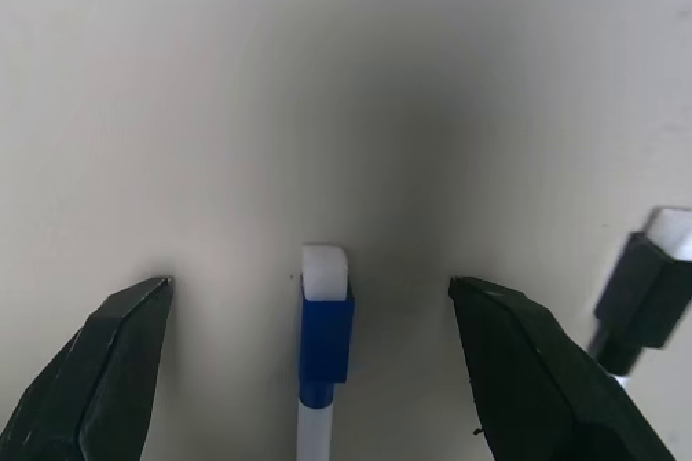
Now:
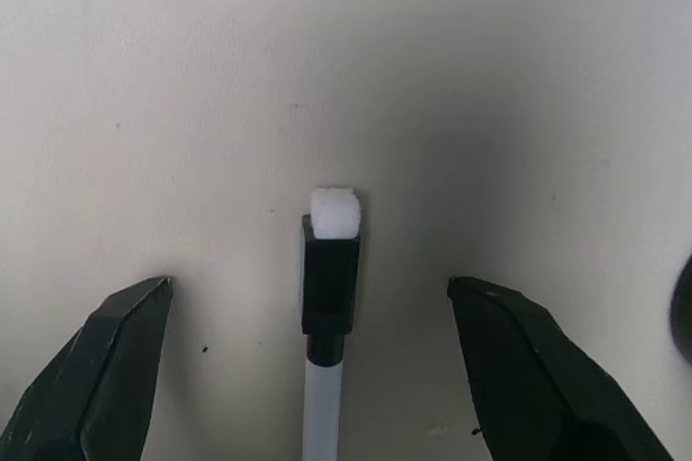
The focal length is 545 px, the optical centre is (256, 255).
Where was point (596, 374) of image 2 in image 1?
on the gripper
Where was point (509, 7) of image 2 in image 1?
out of view
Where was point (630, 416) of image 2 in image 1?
on the gripper
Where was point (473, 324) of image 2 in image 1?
on the gripper
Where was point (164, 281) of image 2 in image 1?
on the gripper
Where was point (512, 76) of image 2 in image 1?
out of view
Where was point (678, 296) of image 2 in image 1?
out of view
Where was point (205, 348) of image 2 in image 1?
hidden
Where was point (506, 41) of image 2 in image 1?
out of view
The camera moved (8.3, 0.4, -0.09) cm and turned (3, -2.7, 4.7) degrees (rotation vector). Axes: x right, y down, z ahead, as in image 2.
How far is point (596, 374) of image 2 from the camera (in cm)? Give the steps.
Match in image 1: it moves with the camera, so can't triangulate
Estimated depth ≈ 8.3 cm
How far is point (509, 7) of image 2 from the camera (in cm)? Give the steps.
Match in image 1: out of view, so can't triangulate
Estimated depth ≈ 10.0 cm
